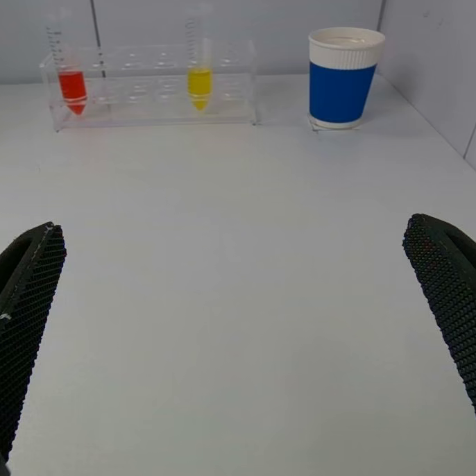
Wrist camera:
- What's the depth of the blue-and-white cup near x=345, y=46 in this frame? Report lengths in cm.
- About 44.3 centimetres.
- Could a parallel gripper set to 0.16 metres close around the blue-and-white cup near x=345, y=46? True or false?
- True
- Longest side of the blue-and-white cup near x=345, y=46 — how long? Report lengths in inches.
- I'd guess 4.3 inches.
